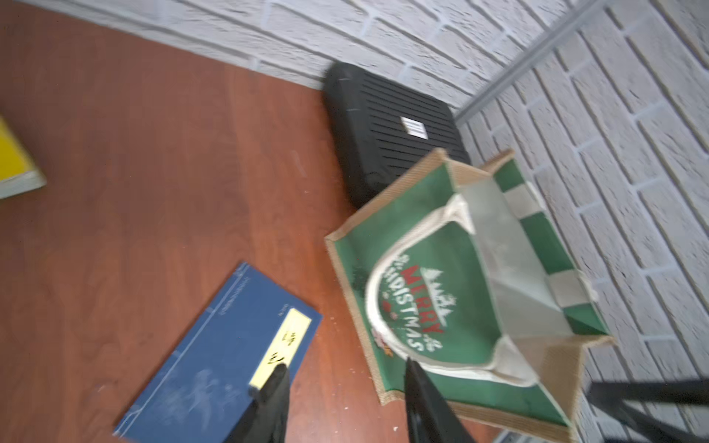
Query: Tell me the distance from the viewpoint to the spot at 82,246. (Unit: metres) Return JSON.
Result: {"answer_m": 0.257}
Query: What's the depth of the spot at 126,426 in this frame in metres? Return JSON.
Result: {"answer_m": 0.230}
Query: Does the spot at 252,199 lie beyond 0.19m of the camera? Return JSON.
Result: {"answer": true}
Query: Give me the range from the camera to the spot at 137,381. (Unit: metres) Return JSON.
Result: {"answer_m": 0.245}
